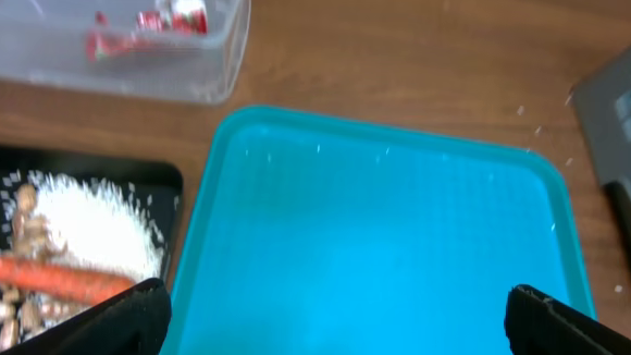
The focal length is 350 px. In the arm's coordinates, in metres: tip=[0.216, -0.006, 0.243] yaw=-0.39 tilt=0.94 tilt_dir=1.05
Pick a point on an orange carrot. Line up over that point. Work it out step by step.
Orange carrot: at (88, 286)
Going straight down, the gripper lands at: (285, 336)
Gap right in the image ~ -0.160 m
Gap up in the image ~ 0.032 m
Image right, in the arm's axes = (cos(yaw), sin(yaw)) = (cos(-0.39), sin(-0.39)) = (0.925, -0.380)
Image up, in the arm's axes = (-sin(yaw), cos(yaw)) = (0.380, 0.925)
Move = gap right * image right + gap up * image up = -0.160 * (0.925, -0.380) + 0.032 * (0.380, 0.925) = (-0.136, 0.090) m
Target = tip + move = (0.216, -0.006) + (-0.136, 0.090) = (0.080, 0.084) m
Length of the move = sqrt((-0.136)**2 + 0.090**2) = 0.163 m
Already lined up (within 0.02 m)? 0.163 >= 0.02, so no
